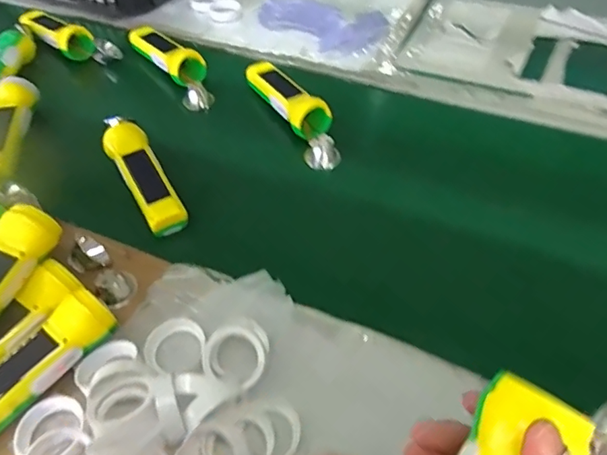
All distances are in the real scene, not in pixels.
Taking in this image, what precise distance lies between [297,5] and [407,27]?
0.187m

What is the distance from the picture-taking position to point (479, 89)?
0.734 meters

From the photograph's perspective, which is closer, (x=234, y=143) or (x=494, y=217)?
(x=494, y=217)

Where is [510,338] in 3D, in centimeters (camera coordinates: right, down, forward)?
(20.8, 11.2, 51.7)

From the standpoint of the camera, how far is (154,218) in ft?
1.802

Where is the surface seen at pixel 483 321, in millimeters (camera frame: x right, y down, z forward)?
(183, 96, 527)

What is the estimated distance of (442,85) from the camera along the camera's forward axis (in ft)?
2.428

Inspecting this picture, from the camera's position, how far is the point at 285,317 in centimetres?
48.7

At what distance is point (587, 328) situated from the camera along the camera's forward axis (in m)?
0.500

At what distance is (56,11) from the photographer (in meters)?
0.975

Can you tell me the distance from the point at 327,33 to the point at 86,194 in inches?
22.20

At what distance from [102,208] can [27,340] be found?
26.14 inches

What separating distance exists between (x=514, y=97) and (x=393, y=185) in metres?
0.210

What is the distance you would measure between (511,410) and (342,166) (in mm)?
473

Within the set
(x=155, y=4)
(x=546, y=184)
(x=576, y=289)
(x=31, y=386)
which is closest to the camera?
(x=31, y=386)

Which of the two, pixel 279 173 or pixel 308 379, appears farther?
pixel 279 173

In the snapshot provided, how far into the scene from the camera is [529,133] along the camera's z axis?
72.6cm

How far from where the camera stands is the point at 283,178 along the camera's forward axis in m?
0.642

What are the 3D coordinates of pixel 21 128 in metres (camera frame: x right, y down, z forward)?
(-0.372, -0.130, 0.682)

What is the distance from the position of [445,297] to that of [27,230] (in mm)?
407

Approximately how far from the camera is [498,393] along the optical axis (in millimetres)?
253

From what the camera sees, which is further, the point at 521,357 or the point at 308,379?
the point at 521,357

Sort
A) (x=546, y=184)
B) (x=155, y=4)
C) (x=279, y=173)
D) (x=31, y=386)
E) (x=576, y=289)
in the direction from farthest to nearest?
(x=155, y=4), (x=546, y=184), (x=279, y=173), (x=576, y=289), (x=31, y=386)
